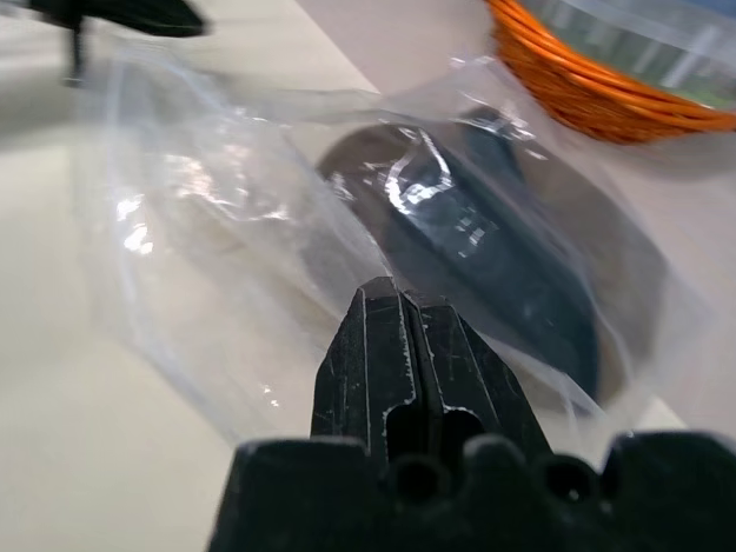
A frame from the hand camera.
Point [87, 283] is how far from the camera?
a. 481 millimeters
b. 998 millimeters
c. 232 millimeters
c
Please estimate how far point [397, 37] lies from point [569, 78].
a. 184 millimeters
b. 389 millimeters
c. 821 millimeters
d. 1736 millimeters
a
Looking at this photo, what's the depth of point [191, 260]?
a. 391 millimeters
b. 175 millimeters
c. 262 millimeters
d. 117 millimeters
c
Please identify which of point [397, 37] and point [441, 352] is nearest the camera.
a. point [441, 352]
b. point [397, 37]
a
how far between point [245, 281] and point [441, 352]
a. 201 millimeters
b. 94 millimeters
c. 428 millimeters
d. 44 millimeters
a
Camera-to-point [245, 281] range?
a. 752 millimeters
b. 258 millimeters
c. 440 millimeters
b
